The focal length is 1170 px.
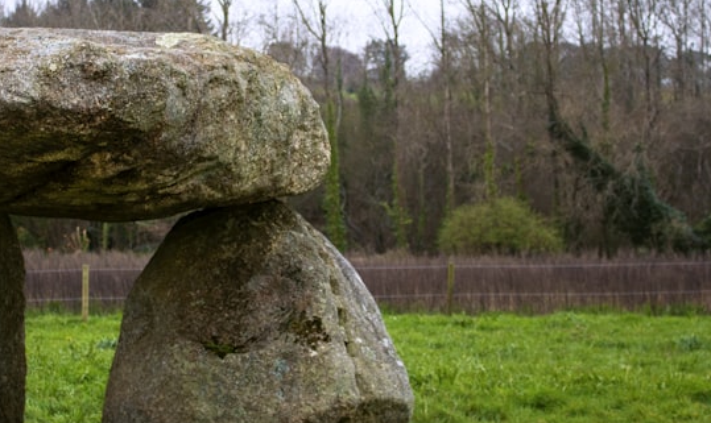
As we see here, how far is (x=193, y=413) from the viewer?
821 centimetres

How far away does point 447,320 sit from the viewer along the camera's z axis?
1920cm

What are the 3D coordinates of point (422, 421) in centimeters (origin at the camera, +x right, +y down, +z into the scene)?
(63, 199, 1125)

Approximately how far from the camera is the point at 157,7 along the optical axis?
41.7 m

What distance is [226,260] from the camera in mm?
8688

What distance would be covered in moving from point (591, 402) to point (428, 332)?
5566mm

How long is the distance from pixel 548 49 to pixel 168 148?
33.0 metres

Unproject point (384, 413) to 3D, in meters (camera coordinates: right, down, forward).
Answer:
(0.21, 1.46, 8.57)

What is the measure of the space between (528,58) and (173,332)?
36.3 m

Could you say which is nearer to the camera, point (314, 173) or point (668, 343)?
point (314, 173)

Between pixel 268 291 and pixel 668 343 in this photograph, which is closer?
pixel 268 291

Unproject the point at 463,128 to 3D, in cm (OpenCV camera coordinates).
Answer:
(391, -303, 4344)

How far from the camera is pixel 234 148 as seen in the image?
25.2 ft

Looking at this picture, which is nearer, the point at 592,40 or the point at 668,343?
the point at 668,343

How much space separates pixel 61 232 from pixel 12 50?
2802cm

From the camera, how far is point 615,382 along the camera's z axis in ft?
42.7

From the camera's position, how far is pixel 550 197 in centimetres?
3973

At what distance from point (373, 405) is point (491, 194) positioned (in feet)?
95.1

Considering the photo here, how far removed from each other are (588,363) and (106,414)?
760cm

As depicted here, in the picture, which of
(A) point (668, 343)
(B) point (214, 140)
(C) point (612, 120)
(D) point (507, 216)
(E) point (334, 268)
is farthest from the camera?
(C) point (612, 120)

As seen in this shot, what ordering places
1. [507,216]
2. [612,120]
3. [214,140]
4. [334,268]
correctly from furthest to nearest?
[612,120]
[507,216]
[334,268]
[214,140]

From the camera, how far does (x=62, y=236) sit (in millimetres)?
33942

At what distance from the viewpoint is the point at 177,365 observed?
328 inches
